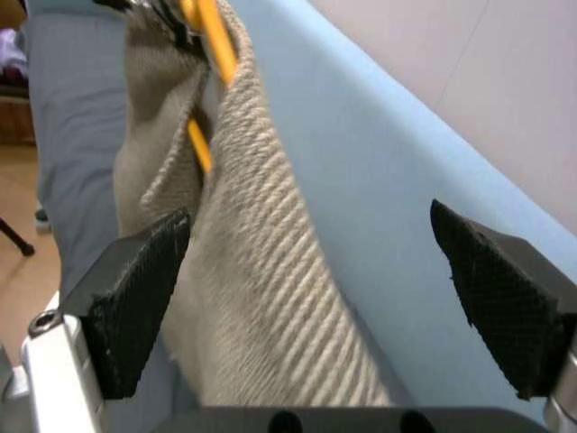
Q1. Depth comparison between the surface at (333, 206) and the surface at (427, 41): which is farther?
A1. surface at (333, 206)

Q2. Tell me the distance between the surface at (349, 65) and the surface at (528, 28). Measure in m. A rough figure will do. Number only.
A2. 0.35

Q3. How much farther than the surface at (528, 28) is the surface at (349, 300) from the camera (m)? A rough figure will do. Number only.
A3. 0.26

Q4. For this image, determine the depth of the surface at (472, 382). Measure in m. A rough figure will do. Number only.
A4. 0.55

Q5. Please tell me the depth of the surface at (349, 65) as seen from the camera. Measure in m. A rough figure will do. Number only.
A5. 0.73

